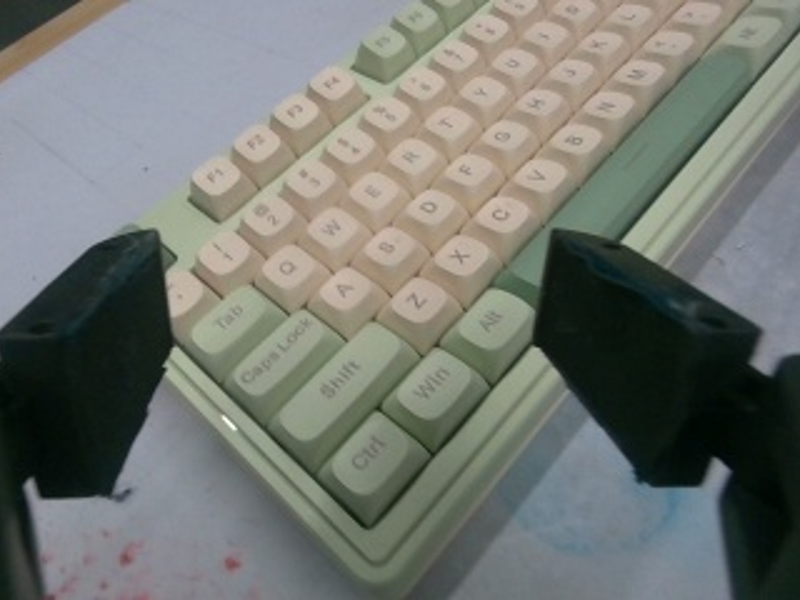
<question>Dragging the mouse pointer from the space bar to the Ctrl key at <371, 468> in this image, which way would it move, right or left?</question>
<answer>left</answer>
<question>A caption banner slides in from one edge of the photo. From which edge, top or bottom, must it come to cover the Ctrl key at <371, 468> before the space bar?</question>
<answer>bottom</answer>
<question>If the items were numbered upward starting from the bottom of the picture, which of the Ctrl key at <371, 468> or the space bar gets the smaller number?</question>
<answer>the Ctrl key</answer>
<question>If you kept only the pixel columns with index above width / 2, would the space bar still be visible?</question>
<answer>yes</answer>
